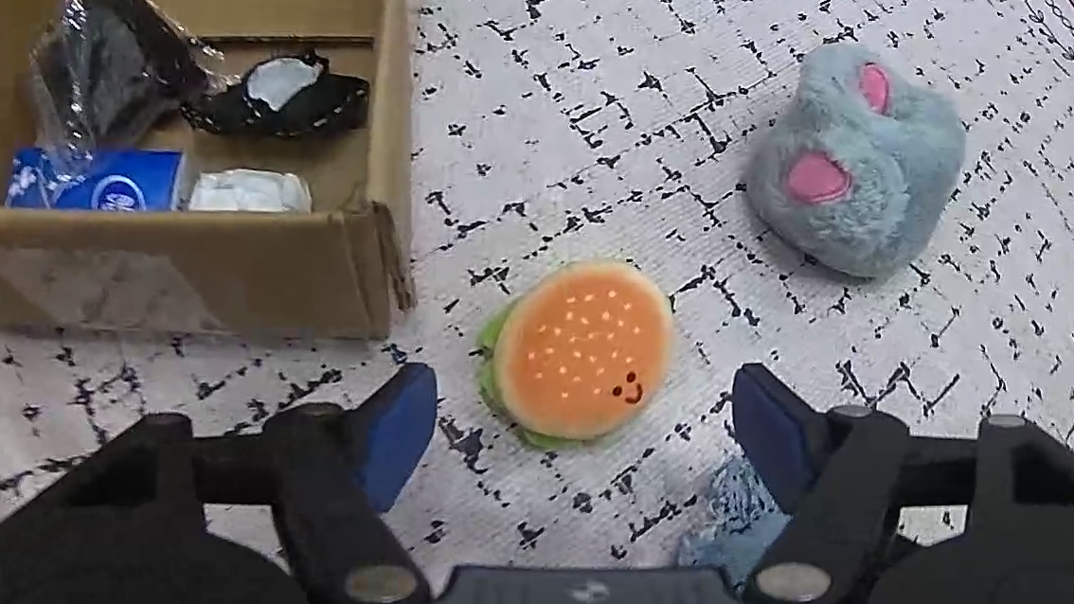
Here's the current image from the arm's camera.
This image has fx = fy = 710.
Q1. In normalised coordinates running from -1 at the right edge to +1 at the left edge, is the white wad's horizontal coordinate positive or negative?
(A) positive
(B) negative
A1. A

Q2. A point further along the ray from the plush burger past the black pouch lies on which side of the black pouch, left or right?
(A) left
(B) right
A2. A

Q3. Which way should I push the plush burger to get it farther from the black pouch: right or left, from the camera's view?
(A) right
(B) left
A3. A

Q4. Sweeping a ruler's edge top-to-bottom across the picture, which object does it meet first, the white wad or the black pouch?
(A) the black pouch
(B) the white wad
A4. A

Q5. After a vertical flip of this frame, where would the blue tissue pack appear: right or left?
(A) left
(B) right
A5. A

